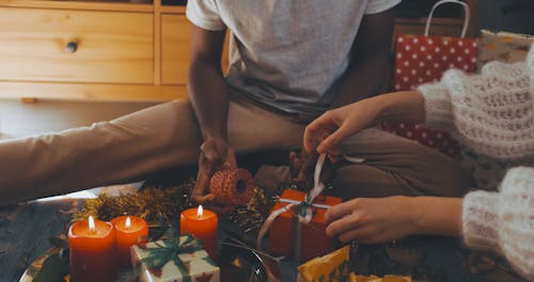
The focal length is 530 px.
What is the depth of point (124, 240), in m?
0.782
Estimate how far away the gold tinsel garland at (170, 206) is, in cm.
102.6
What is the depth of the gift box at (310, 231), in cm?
90.8
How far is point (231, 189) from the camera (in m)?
0.946
